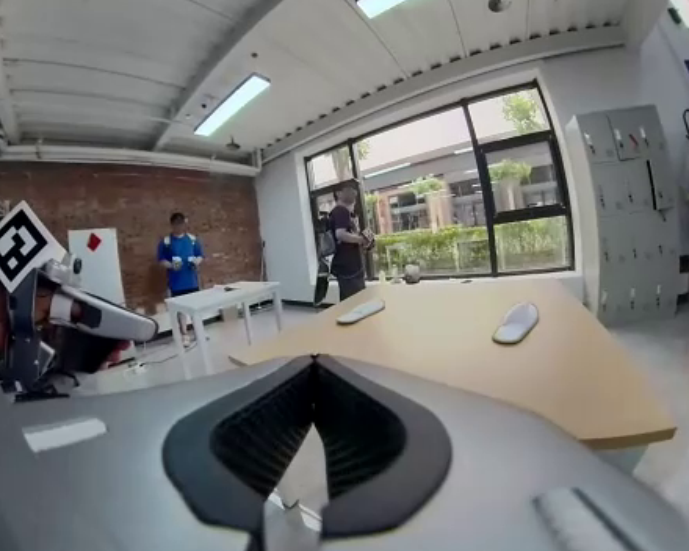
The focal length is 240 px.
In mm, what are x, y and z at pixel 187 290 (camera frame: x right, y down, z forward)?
(-1834, 224, 2439)

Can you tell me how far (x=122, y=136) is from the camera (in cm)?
186.4

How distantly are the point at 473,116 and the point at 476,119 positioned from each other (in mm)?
54

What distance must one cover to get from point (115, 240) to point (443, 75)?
12.659 ft

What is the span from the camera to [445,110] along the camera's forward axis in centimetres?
232.9

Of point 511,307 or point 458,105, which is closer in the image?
point 511,307

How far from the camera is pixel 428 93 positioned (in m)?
2.129

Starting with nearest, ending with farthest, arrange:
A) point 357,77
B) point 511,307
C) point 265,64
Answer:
point 511,307 < point 265,64 < point 357,77

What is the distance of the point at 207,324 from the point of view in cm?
309.1

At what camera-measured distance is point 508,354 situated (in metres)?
0.490

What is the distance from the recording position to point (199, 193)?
9.777 ft

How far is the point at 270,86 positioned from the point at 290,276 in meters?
2.724

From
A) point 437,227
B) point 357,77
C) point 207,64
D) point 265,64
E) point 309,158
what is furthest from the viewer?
point 309,158

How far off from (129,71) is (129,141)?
1383 mm

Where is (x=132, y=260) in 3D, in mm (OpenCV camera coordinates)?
(-2610, -96, 2265)

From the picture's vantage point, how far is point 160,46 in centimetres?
94.6

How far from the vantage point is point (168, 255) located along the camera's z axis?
89.29 inches

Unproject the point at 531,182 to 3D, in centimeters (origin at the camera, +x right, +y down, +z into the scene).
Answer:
(205.9, -92.7, 209.6)

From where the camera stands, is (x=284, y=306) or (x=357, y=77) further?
(x=284, y=306)

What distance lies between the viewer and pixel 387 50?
64.11 inches

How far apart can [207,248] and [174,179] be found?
44.19 inches

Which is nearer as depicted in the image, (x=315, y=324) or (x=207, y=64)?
(x=315, y=324)

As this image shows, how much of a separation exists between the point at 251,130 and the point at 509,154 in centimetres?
330.0
